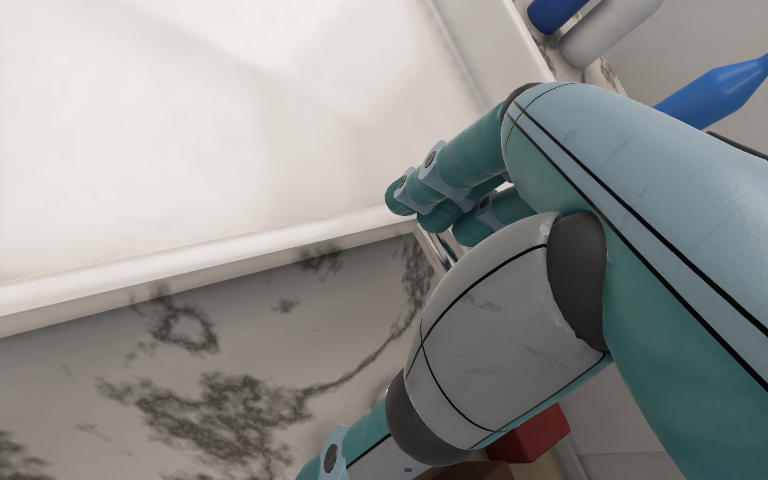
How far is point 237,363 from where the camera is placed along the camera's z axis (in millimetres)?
348

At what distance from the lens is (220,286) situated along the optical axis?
0.36 metres

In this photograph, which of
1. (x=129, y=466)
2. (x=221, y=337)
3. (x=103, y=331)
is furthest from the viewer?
(x=221, y=337)

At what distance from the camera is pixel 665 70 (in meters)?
1.16

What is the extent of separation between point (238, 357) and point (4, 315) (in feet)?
0.53

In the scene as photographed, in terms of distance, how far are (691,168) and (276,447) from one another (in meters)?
0.33

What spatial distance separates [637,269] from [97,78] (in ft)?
1.38

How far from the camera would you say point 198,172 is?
38.2 centimetres

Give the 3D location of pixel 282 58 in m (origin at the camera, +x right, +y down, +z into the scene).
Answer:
(-0.102, -0.183, 0.476)

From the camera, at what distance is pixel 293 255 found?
0.36 metres

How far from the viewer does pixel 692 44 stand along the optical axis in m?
1.11

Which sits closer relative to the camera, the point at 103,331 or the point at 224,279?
the point at 103,331

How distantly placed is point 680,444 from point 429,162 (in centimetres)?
14.0

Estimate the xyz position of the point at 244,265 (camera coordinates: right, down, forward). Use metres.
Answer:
(-0.098, 0.018, 0.330)

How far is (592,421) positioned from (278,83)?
1509 mm

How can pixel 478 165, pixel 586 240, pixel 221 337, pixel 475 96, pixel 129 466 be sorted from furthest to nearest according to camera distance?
pixel 475 96 > pixel 221 337 > pixel 129 466 > pixel 478 165 > pixel 586 240

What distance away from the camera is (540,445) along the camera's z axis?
4.581 feet

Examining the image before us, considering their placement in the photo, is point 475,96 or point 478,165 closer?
point 478,165

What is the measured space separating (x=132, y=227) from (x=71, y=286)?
4.65 inches

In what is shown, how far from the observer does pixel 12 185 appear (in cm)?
31.2

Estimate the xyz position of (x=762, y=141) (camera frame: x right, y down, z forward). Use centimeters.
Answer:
(83.5, -21.7, 104.1)

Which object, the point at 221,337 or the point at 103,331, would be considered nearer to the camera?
the point at 103,331

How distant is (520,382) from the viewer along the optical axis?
91 millimetres
